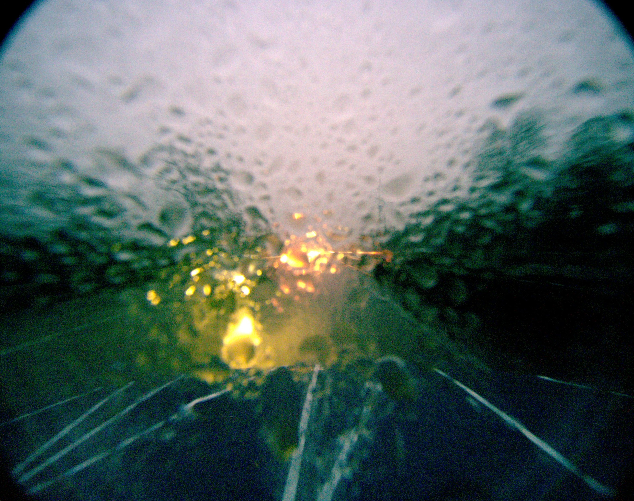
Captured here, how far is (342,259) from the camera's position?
3044cm

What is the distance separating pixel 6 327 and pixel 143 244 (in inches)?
1713

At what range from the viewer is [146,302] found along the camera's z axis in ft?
26.6

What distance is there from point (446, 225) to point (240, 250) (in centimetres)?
6630

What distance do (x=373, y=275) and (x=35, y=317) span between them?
1305 cm

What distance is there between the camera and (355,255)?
24214 millimetres

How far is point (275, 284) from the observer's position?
11661 millimetres

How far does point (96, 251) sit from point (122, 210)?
2987 centimetres

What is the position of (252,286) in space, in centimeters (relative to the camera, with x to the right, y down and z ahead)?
(-263, 133, 887)

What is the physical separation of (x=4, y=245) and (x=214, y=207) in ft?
96.2

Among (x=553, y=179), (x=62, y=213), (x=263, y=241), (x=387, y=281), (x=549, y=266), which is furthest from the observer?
(x=263, y=241)

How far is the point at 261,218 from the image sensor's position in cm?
7560

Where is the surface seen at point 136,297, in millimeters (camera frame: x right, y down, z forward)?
(-7535, 1856, 9237)

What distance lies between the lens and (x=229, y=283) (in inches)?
315

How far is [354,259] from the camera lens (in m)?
22.8

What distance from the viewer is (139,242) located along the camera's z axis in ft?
136

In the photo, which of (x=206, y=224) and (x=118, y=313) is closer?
(x=118, y=313)

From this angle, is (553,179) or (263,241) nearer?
(553,179)

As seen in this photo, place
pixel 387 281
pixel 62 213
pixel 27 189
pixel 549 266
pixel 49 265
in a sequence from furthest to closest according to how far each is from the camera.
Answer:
pixel 62 213, pixel 49 265, pixel 27 189, pixel 387 281, pixel 549 266

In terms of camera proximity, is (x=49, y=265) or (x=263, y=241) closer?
(x=49, y=265)

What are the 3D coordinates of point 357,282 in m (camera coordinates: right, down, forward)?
(1.99, 1.48, 11.12)

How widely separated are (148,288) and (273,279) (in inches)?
252

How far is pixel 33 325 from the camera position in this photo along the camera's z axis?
18.9ft
